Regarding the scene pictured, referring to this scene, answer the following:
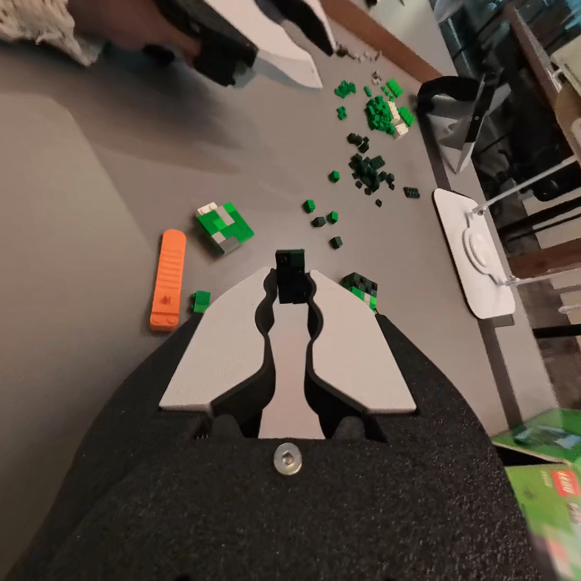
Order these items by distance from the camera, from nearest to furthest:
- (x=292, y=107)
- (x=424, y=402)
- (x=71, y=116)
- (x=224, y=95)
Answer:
(x=424, y=402)
(x=71, y=116)
(x=224, y=95)
(x=292, y=107)

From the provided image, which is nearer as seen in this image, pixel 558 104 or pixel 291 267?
pixel 291 267

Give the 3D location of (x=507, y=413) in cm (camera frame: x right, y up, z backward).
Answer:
(30.2, -17.1, -34.0)

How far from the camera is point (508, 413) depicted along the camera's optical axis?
1.123 ft

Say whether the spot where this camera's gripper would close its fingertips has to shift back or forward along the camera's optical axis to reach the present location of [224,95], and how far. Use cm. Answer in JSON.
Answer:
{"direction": "forward", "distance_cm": 10.0}

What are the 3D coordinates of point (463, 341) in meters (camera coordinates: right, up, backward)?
(0.238, -0.070, -0.335)

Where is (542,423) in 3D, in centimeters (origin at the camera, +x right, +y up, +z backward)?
(35.4, -18.6, -34.2)

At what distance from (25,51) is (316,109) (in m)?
0.269

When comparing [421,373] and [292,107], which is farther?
[292,107]

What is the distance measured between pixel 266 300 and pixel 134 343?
0.106m

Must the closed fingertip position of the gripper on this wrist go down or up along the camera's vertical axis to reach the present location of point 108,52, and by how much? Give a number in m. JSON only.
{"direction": "up", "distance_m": 0.182}

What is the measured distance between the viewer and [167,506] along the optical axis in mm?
43

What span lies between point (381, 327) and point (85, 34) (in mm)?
286

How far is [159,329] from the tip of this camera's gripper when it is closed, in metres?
0.090

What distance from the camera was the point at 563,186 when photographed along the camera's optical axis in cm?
166.2

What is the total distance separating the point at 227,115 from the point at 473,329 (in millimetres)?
418

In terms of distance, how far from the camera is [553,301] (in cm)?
261.7

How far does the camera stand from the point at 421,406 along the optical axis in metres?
0.063

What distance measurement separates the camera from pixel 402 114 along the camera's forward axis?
427 millimetres

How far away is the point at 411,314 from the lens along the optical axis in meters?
0.297

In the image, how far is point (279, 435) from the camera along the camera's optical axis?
7.12 inches

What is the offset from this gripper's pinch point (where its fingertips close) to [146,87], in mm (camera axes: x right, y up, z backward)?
(-121, 160, -61)

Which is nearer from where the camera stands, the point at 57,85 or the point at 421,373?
the point at 421,373

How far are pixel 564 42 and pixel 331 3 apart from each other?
4676 millimetres

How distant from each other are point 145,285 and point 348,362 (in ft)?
0.485

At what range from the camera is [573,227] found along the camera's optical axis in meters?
2.582

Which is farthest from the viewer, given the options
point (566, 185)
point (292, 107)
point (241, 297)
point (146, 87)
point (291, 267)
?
point (566, 185)
